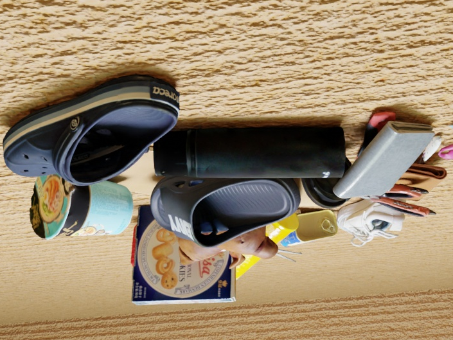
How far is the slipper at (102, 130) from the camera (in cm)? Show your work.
Edges: (7, 167), (179, 94)
Physical span across the line of sight: about 21.5 cm
Apparent span = sqrt((179 - 7)^2 + (167 - 94)^2) = 187 px
Focal length: about 590 px
Distance = focal length * physical span / apparent span = 590 * 21.5 / 187 = 67.8 cm
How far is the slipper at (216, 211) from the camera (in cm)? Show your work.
Edges: (150, 208), (297, 209)
Physical span across the line of sight: about 21.6 cm
Apparent span = sqrt((297 - 150)^2 + (209 - 208)^2) = 147 px
Distance = focal length * physical span / apparent span = 590 * 21.6 / 147 = 86.7 cm
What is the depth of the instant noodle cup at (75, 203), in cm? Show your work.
Edges: (30, 208), (132, 208)
Physical span across the line of sight: about 15.5 cm
Apparent span = 132 - 30 = 102 px
Distance = focal length * physical span / apparent span = 590 * 15.5 / 102 = 89.7 cm
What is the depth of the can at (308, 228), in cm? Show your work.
Edges: (279, 242), (337, 229)
Physical span across the line of sight: about 12.4 cm
Apparent span = sqrt((337 - 279)^2 + (242 - 229)^2) = 59 px
Distance = focal length * physical span / apparent span = 590 * 12.4 / 59 = 124.0 cm
